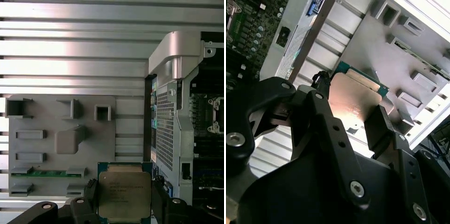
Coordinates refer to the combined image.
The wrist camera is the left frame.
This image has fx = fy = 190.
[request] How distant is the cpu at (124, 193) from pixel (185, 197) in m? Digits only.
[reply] 0.108
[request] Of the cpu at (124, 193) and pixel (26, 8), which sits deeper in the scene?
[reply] pixel (26, 8)
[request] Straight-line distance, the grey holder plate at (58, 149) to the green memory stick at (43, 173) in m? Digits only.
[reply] 0.156
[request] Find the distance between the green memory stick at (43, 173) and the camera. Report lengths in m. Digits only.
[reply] 0.363
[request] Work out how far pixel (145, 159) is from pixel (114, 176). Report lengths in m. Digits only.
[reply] 0.231
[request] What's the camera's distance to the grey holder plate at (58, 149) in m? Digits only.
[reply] 0.241
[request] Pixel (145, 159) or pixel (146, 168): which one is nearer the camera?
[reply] pixel (146, 168)
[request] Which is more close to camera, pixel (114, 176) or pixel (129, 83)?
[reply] pixel (114, 176)
